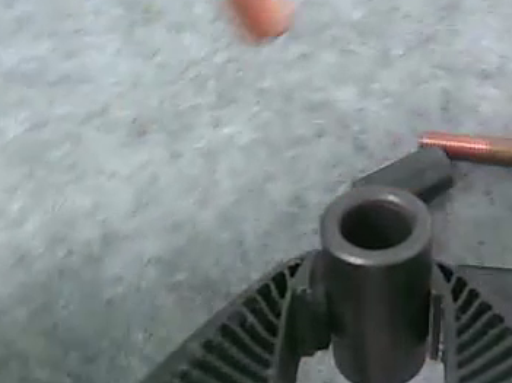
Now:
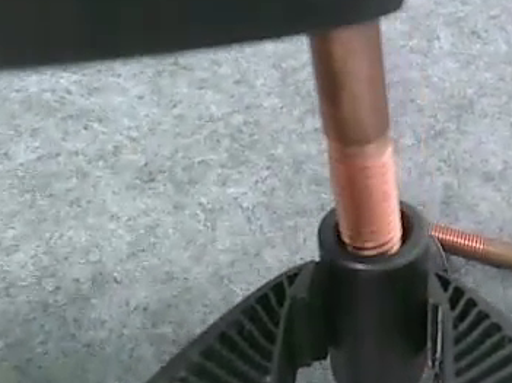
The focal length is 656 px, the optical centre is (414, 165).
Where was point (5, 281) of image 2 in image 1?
[18, 253]
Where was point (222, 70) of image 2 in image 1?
[197, 10]
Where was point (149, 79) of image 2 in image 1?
[124, 31]
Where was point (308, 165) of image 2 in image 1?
[300, 93]
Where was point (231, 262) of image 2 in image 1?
[236, 202]
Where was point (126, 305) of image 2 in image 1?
[139, 258]
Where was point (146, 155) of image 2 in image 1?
[134, 109]
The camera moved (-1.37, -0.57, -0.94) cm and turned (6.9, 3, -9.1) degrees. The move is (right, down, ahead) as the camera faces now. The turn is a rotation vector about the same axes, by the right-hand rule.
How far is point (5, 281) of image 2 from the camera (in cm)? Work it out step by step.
Same point in image 1: (18, 253)
Lens distortion: small
With the camera's turn undone = (18, 253) rotated by (-6.9, -3, 9.1) degrees = (-54, 269)
Parallax in x = -54 - 5 = -59 px
Pixels from centre = -54 - 414 = -468 px
Depth = (focal length × move right - pixels from centre × move ahead) / parallax = (656 × (-1.37) - (-468) × (-0.94)) / (-59) = (-898.72 - 439.92) / (-59) = -1338.64 / (-59) = 22.7 cm
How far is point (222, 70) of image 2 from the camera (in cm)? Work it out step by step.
Same point in image 1: (197, 10)
Lens distortion: small
With the camera's turn undone = (197, 10) rotated by (-6.9, -3, 9.1) degrees = (185, 55)
Parallax in x = 185 - 222 = -37 px
Pixels from centre = 185 - 414 = -229 px
Depth = (focal length × move right - pixels from centre × move ahead) / parallax = (656 × (-1.37) - (-229) × (-0.94)) / (-37) = (-898.72 - 215.26) / (-37) = -1113.98 / (-37) = 30.1 cm
